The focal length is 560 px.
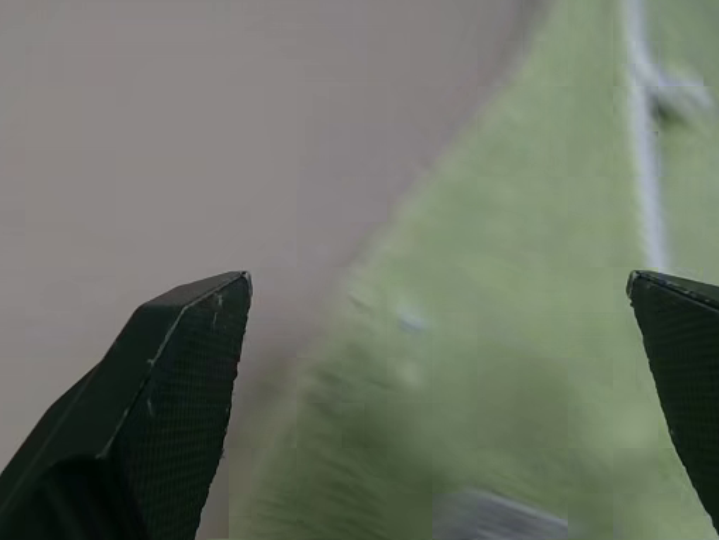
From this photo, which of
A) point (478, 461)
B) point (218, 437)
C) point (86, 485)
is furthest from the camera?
point (478, 461)

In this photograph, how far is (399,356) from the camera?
162mm

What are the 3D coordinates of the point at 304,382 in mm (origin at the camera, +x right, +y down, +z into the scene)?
(-15, 31, 155)

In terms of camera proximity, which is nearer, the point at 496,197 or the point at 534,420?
the point at 534,420

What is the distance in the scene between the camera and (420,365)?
0.161 meters

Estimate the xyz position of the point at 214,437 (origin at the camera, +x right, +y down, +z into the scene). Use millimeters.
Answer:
(-22, 25, 85)

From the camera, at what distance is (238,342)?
10.0cm

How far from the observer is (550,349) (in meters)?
0.166

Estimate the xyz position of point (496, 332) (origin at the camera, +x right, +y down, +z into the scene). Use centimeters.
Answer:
(4.2, 1.9, 17.0)

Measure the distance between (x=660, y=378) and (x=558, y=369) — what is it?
69mm

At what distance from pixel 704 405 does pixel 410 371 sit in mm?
89

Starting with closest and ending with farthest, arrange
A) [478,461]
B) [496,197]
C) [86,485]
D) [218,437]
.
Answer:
1. [86,485]
2. [218,437]
3. [478,461]
4. [496,197]

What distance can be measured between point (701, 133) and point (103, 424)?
0.952ft

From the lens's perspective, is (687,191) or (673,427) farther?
(687,191)

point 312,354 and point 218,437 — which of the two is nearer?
point 218,437

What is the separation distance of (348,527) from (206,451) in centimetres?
5.7

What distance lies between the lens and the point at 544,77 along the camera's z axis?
287 mm

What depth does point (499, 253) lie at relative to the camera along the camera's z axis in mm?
195

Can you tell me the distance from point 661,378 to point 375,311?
0.095 meters

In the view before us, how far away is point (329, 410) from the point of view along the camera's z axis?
149 millimetres

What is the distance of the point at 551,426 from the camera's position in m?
0.146

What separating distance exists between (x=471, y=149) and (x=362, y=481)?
0.155m

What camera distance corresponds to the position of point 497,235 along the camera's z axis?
0.664ft
